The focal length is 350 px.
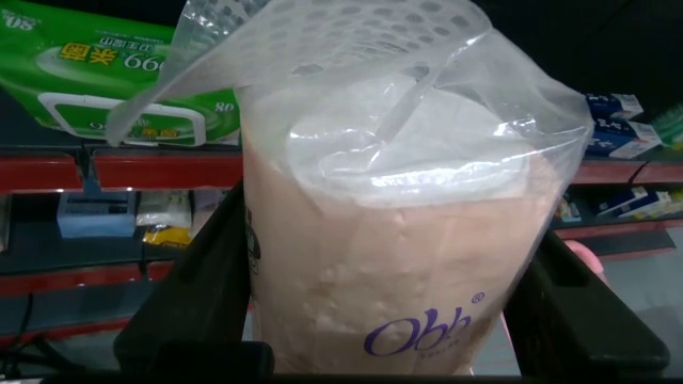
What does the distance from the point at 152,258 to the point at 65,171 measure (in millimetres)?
407

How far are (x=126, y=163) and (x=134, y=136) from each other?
3.8 centimetres

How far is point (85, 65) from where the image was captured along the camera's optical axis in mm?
265

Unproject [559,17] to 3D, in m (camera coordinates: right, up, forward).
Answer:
(0.470, 0.367, 0.739)

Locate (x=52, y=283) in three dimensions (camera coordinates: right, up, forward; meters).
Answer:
(-0.516, -0.167, 0.647)

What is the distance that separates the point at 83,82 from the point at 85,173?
121 millimetres

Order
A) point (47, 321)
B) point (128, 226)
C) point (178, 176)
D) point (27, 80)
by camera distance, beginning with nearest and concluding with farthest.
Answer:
1. point (27, 80)
2. point (178, 176)
3. point (128, 226)
4. point (47, 321)

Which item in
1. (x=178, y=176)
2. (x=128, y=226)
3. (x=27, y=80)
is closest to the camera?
(x=27, y=80)

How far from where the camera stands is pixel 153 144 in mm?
348

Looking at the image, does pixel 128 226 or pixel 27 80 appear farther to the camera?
pixel 128 226

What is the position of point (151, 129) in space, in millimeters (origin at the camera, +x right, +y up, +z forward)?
(-165, 56, 316)

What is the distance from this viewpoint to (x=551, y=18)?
73.3 centimetres

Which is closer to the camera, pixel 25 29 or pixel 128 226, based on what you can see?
pixel 25 29

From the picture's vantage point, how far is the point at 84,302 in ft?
3.10

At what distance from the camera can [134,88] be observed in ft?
0.90

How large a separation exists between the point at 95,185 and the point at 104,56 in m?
0.14

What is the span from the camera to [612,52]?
83.7cm

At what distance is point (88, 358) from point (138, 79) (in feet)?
3.27

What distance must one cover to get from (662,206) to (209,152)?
1.40m

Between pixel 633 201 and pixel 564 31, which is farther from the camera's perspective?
pixel 633 201

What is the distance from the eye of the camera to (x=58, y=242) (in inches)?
25.86

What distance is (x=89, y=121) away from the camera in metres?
0.30

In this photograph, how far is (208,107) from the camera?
0.29 meters
